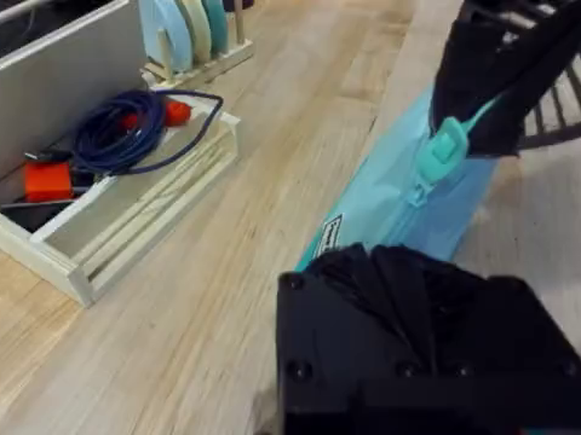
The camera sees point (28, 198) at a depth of 299mm.
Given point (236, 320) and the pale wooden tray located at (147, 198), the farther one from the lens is the pale wooden tray located at (147, 198).
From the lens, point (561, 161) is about 407mm away.
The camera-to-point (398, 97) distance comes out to 462mm.
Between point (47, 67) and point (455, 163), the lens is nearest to point (455, 163).
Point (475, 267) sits 326mm from the camera.
